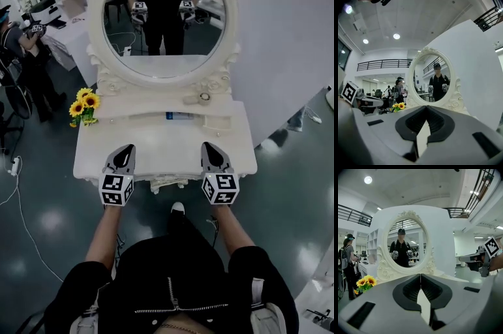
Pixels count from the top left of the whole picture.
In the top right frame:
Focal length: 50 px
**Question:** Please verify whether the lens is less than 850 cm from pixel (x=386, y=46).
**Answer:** Yes

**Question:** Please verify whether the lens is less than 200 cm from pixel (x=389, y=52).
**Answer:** No

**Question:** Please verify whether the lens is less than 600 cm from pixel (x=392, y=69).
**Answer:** Yes

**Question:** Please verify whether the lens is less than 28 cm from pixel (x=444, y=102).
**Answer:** No

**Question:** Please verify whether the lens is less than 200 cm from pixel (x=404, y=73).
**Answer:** No

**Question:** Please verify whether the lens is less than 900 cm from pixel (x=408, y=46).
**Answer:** Yes

